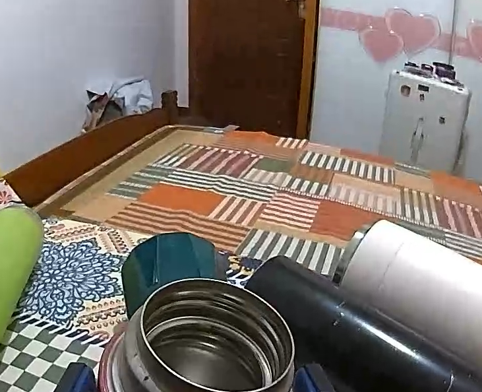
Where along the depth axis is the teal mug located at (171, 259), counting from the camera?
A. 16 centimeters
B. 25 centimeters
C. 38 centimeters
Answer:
B
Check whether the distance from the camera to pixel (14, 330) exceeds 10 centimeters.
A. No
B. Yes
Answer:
B
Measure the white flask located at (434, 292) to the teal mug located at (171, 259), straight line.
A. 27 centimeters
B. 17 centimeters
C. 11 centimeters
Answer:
B
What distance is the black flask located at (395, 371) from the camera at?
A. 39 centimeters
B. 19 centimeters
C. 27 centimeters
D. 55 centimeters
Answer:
B
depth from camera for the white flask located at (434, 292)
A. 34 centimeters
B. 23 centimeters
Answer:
B
